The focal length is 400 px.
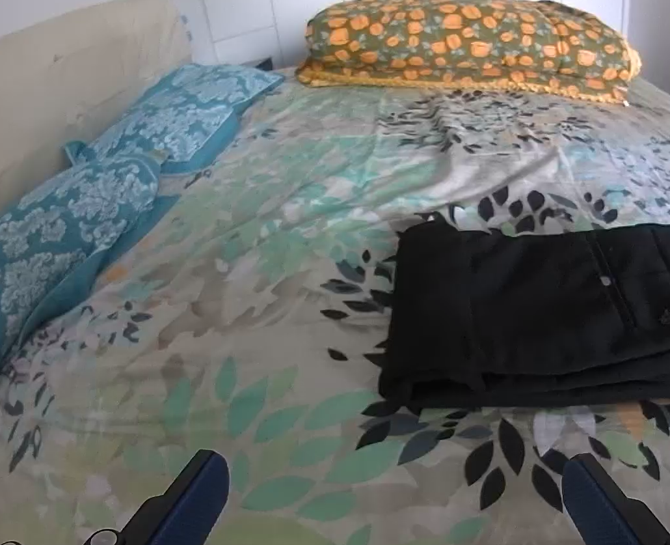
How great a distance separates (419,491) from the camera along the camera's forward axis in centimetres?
24.4

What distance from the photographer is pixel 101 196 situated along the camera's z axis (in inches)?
26.01

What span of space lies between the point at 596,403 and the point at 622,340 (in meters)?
0.056

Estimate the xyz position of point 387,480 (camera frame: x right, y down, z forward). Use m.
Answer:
(0.035, 0.147, 0.256)

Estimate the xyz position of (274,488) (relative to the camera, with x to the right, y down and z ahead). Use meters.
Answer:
(-0.050, 0.159, 0.268)

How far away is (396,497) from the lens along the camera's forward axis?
244 mm

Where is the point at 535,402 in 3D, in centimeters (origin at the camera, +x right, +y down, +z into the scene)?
(15.4, 9.7, 27.0)

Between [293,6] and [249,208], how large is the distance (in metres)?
1.905

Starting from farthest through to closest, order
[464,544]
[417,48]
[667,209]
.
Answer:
[417,48] → [667,209] → [464,544]

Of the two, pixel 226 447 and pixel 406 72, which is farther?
pixel 406 72

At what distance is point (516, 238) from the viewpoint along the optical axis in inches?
15.99

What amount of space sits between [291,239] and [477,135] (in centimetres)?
44.0

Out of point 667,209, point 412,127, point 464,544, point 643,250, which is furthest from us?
point 412,127

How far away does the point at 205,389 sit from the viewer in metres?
0.363

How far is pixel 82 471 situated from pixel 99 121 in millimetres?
1013

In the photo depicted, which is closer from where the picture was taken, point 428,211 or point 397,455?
point 397,455

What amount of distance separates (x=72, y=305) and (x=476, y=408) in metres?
0.576

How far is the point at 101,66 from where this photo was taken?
93.7 cm

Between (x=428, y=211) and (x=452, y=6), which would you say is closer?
(x=428, y=211)

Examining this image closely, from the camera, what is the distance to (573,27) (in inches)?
31.45

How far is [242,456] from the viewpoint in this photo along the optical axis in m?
0.296

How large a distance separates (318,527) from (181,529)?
202 mm

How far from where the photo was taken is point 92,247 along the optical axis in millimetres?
599
